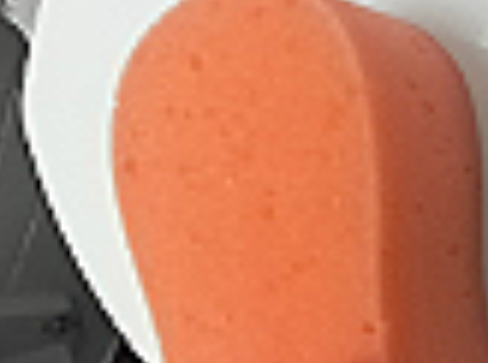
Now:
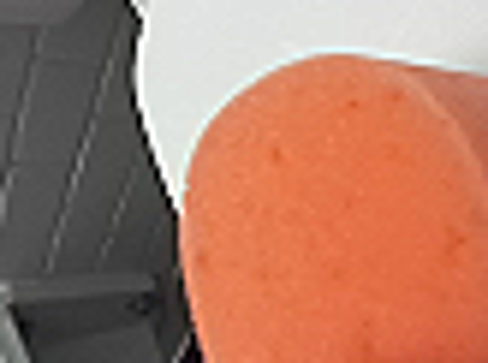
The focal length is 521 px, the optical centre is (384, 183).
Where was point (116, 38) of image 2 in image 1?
[21, 65]
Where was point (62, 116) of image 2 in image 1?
out of view
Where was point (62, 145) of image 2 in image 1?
out of view
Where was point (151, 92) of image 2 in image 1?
[43, 123]
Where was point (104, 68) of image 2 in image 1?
[9, 93]
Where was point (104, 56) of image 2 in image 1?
[9, 82]
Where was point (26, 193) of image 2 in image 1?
out of view
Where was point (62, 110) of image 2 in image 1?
out of view
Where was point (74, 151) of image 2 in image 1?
out of view
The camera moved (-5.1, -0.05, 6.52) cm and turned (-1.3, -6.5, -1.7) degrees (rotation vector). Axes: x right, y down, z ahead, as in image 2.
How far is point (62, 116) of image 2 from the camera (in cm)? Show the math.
Same point in image 1: out of view, so can't triangulate
Depth by eye ≈ 66.8 cm
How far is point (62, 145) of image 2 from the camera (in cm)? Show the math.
Same point in image 1: out of view, so can't triangulate
Depth by eye ≈ 69.5 cm
